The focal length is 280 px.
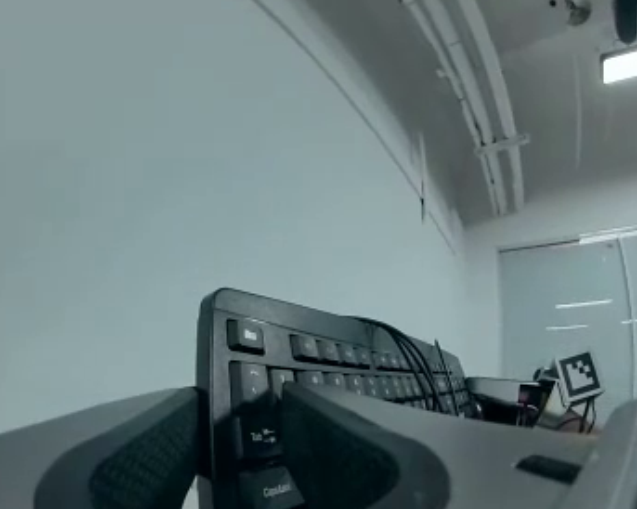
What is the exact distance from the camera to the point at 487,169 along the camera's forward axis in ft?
6.968

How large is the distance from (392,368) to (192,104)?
56.9 cm

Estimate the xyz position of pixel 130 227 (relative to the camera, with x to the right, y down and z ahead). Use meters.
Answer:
(-0.290, -0.042, 0.371)

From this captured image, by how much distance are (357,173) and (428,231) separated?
838 millimetres

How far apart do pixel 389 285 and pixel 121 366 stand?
96.1cm

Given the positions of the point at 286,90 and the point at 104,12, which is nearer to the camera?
the point at 104,12

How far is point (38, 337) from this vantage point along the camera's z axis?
245 millimetres

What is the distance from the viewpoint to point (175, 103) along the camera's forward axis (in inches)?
17.80

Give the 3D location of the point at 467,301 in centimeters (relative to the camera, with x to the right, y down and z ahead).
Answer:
(136.3, 42.6, 252.7)

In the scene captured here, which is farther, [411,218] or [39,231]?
[411,218]

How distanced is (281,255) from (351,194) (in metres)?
0.425

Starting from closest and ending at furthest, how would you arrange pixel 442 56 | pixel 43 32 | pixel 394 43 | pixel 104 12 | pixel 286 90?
pixel 43 32
pixel 104 12
pixel 286 90
pixel 442 56
pixel 394 43

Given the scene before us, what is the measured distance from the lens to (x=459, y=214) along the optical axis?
106.37 inches

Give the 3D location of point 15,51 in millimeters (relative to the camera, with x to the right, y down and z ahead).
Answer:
(-446, -329, 209)

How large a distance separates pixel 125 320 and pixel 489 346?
2750 mm

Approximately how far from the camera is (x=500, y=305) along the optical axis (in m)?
2.419

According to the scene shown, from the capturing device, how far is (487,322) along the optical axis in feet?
7.913

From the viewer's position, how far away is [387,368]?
177mm

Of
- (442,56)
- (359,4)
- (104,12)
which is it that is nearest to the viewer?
(104,12)

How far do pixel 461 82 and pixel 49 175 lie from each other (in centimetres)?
195.2

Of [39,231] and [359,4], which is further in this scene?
[359,4]

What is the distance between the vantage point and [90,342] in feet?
0.994

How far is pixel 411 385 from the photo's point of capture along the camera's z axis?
0.187 meters
